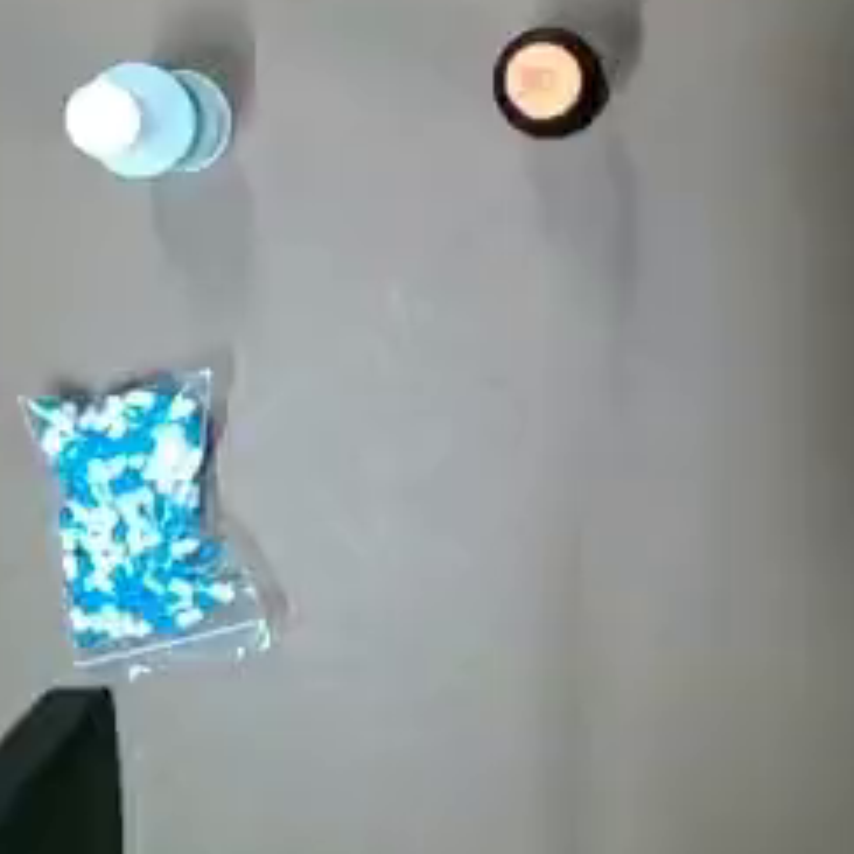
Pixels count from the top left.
(1) Judging by the image, how wide do you think the small white bottle is? In centimeters, please. Format: JSON
Solution: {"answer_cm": 4.5}
